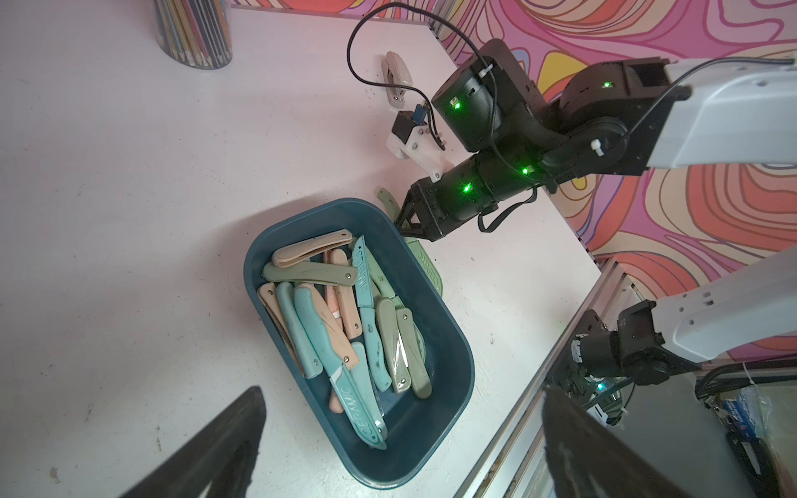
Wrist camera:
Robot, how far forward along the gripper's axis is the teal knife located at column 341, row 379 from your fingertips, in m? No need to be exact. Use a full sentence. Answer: Moving straight along its axis, the tool tip reaches the level of the teal knife located at column 341, row 379 after 0.13 m.
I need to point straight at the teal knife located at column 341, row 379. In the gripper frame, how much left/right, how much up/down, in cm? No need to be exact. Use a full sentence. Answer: To center the teal knife located at column 341, row 379 on the tool axis, the gripper moves 6 cm to the left and 15 cm down.
